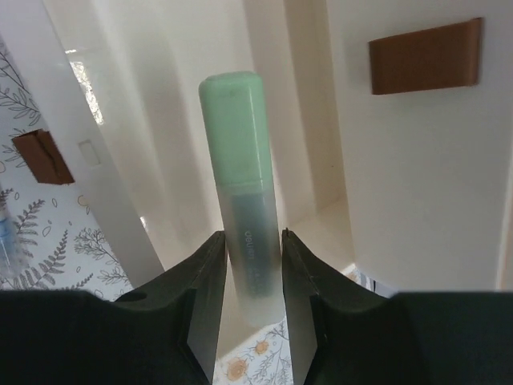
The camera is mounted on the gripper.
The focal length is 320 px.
Input: How far into the scene is the green highlighter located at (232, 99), counting from the camera?
a) 15.2 cm b) 30.6 cm c) 10.7 cm d) 21.6 cm
Output: c)
Input: How far do the fingertips need to slide left or right to match up with the green highlighter?
Output: Left 0.7 cm.
